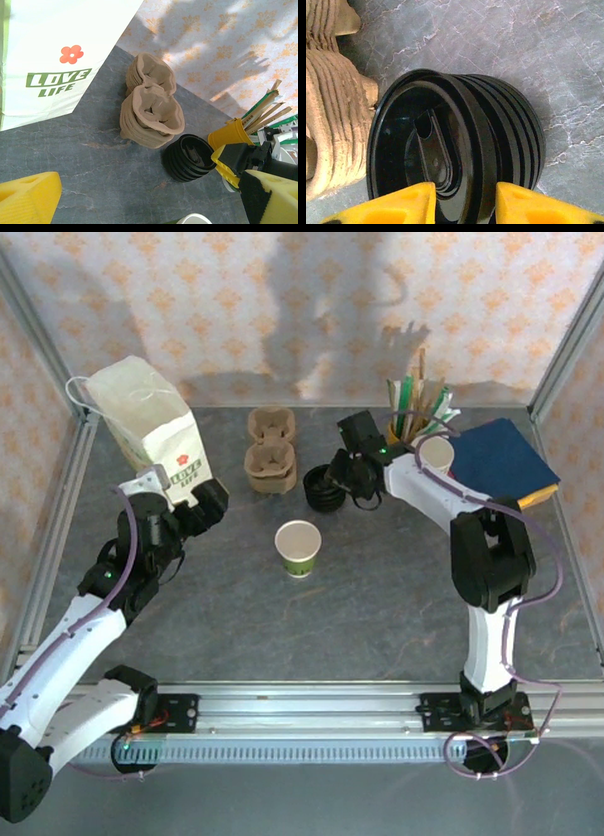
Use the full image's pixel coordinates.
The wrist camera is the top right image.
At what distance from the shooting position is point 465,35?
0.186 metres

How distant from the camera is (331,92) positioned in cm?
16.2

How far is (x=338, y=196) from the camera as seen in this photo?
0.274m

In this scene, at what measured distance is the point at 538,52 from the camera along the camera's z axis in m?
0.162

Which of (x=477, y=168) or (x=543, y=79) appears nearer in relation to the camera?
(x=477, y=168)

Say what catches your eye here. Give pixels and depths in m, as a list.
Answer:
- tabletop (579, 44): 0.149 m

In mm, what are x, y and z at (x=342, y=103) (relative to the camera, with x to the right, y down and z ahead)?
(-73, -6, 166)

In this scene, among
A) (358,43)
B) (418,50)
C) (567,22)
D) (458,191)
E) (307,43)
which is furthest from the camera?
(358,43)

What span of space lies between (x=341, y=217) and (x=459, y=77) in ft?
0.275

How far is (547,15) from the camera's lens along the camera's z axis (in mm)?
157

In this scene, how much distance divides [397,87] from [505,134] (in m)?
0.065

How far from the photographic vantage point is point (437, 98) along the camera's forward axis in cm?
13.6

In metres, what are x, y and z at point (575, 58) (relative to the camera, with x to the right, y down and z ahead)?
(0.075, -0.034, 0.151)

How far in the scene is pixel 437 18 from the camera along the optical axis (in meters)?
0.196

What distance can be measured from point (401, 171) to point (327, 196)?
171 mm

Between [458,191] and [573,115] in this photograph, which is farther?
[573,115]

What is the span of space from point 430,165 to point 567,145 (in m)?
0.088

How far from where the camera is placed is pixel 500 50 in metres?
0.174
